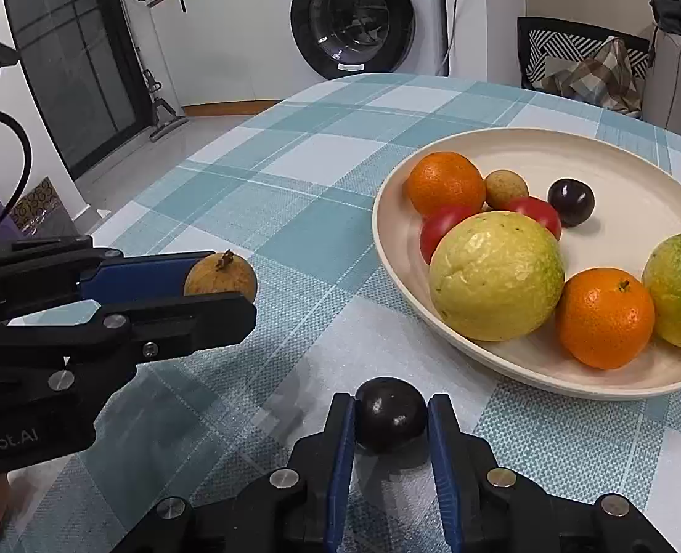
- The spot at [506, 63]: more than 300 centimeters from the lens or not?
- no
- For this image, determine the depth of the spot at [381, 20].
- roughly 118.5 centimeters
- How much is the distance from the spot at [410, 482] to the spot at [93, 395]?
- roughly 10.2 centimeters
